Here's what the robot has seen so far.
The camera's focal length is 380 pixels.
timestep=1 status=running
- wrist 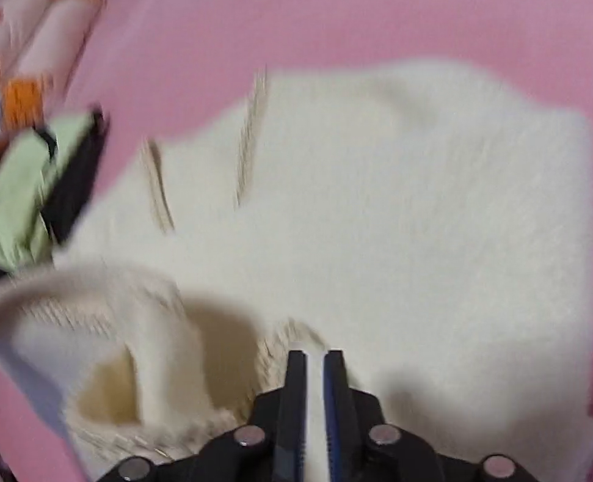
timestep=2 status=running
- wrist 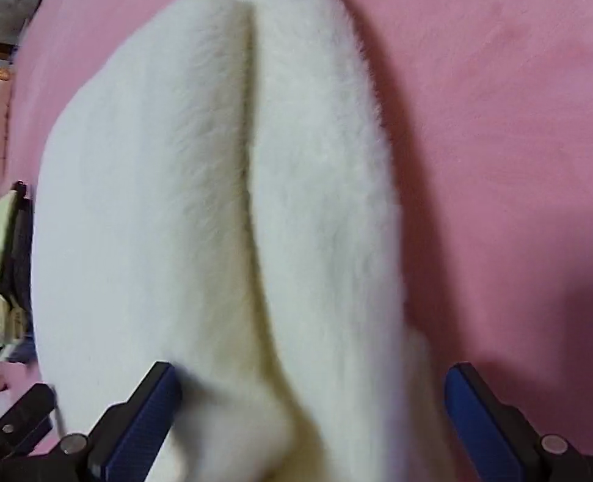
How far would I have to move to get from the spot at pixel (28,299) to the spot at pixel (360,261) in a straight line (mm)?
600
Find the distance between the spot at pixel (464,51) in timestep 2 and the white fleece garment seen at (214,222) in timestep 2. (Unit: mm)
114
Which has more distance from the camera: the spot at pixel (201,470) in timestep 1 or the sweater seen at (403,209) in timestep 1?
sweater seen at (403,209) in timestep 1
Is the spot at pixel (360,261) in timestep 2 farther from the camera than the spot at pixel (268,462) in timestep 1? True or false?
true
